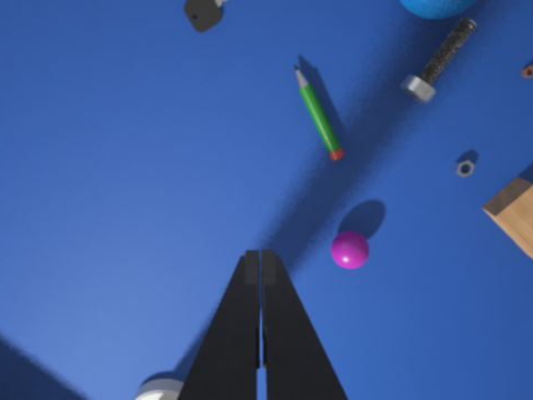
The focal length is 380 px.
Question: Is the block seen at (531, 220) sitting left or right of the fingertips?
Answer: The block seen at (531, 220)? right.

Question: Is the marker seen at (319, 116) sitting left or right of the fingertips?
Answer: The marker seen at (319, 116)? right.

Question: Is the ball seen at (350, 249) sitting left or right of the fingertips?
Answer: The ball seen at (350, 249)? right.

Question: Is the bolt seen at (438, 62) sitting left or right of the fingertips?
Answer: The bolt seen at (438, 62)? right.

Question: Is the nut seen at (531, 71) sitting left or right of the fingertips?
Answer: The nut seen at (531, 71)? right.

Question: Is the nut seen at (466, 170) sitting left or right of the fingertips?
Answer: The nut seen at (466, 170)? right.

